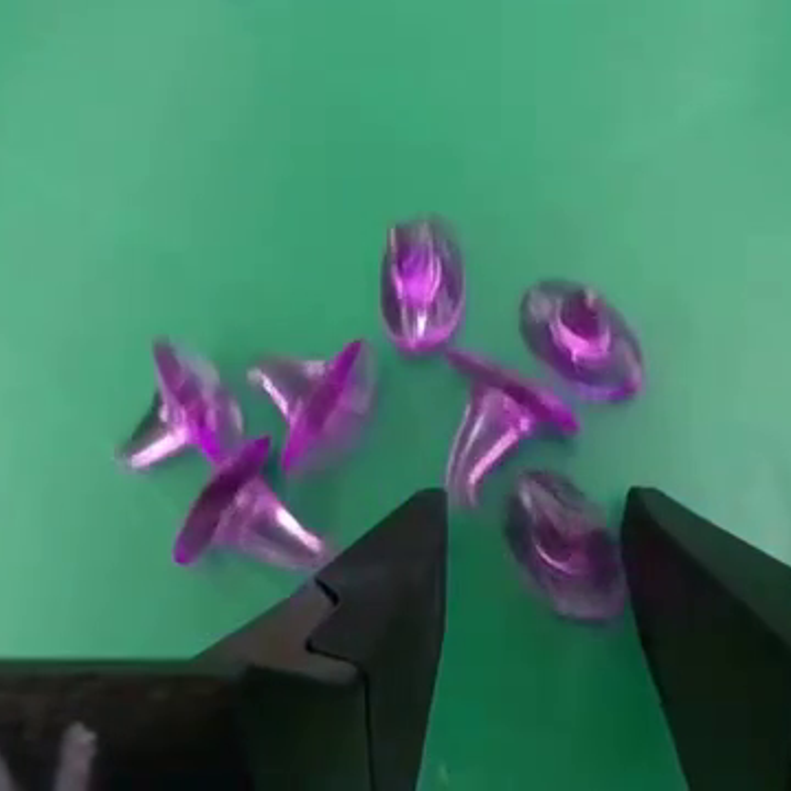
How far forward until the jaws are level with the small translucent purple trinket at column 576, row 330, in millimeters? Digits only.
19
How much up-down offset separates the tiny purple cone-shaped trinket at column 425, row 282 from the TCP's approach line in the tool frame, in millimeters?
up: 31
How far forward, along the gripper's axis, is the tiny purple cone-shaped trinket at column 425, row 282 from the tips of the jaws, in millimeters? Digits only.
27
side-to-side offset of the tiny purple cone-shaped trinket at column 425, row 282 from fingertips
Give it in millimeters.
left: 18
